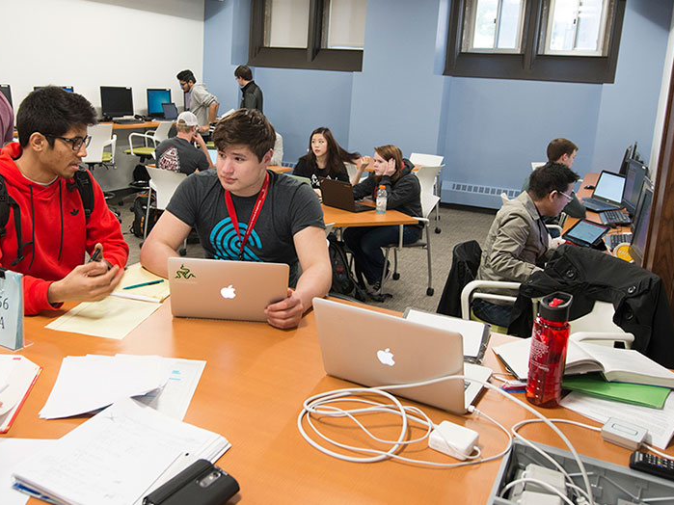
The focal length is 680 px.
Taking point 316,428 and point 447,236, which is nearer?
point 316,428

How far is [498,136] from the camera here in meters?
8.24

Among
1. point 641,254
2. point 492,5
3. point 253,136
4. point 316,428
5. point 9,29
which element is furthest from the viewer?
point 492,5

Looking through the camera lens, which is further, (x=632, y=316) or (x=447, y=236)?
(x=447, y=236)

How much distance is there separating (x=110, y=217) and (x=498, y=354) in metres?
1.47

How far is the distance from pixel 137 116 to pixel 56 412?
748 cm

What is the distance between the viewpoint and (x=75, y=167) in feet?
7.14

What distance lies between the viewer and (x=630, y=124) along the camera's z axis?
23.6ft

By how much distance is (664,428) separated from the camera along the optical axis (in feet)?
4.92

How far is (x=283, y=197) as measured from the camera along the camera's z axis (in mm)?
2481

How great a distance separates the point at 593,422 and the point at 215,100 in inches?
314

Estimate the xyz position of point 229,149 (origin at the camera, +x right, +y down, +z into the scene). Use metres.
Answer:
(-0.37, -0.36, 2.36)

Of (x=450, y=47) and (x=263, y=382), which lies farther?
(x=450, y=47)

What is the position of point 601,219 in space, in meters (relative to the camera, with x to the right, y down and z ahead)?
(1.75, -0.22, 4.73)

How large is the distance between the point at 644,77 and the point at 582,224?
3491 millimetres

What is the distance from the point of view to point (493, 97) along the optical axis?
8.18 meters

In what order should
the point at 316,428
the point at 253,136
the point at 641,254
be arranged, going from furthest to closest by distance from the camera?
the point at 641,254
the point at 253,136
the point at 316,428

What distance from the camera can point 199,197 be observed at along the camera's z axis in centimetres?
252

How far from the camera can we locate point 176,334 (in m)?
1.85

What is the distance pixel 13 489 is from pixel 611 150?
7.24 metres

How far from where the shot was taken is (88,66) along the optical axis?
776cm

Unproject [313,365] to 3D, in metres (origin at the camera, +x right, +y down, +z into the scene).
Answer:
(-0.06, 0.29, 1.73)

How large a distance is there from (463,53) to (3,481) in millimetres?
8050
